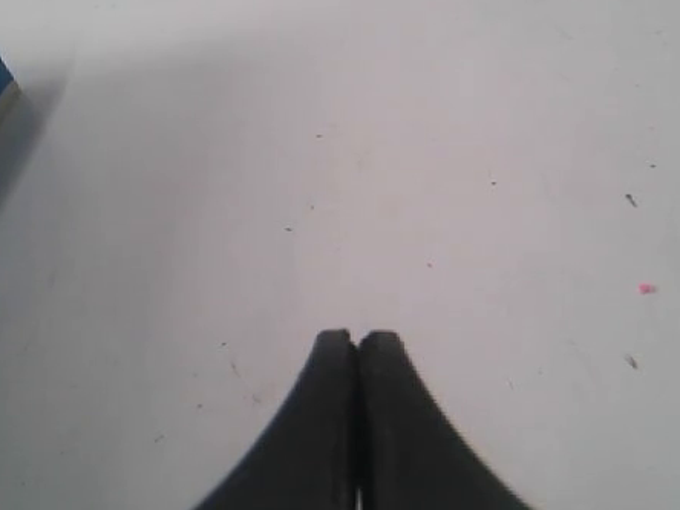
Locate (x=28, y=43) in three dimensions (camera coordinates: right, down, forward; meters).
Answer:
(-0.201, -0.136, 0.480)

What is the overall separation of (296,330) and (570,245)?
4.34 inches

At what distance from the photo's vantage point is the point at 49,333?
312 millimetres

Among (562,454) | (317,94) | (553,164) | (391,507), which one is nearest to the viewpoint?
(391,507)

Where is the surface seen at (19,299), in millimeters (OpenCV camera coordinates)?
(-136, 18, 328)

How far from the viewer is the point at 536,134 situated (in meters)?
0.337

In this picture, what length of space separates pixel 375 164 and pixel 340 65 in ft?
0.287

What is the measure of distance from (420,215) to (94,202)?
158 millimetres

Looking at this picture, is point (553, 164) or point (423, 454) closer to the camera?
point (423, 454)

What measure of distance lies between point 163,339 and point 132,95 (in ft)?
0.581

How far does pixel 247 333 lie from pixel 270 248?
0.043 meters

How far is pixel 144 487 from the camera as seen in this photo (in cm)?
26.0

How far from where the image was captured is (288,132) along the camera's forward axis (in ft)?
1.215

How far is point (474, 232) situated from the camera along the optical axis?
30.4 cm

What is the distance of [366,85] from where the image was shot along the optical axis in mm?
385

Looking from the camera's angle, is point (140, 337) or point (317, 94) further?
point (317, 94)

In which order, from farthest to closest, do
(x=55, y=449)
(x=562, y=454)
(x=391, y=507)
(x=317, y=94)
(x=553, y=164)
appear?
1. (x=317, y=94)
2. (x=553, y=164)
3. (x=55, y=449)
4. (x=562, y=454)
5. (x=391, y=507)

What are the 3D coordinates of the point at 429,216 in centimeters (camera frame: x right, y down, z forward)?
(3.8, -1.6, 31.5)

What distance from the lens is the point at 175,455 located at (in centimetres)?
26.5

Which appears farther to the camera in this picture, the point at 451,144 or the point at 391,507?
the point at 451,144

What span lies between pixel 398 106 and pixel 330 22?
0.318ft

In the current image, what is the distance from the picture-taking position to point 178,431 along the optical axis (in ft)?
0.889

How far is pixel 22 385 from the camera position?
0.297 metres
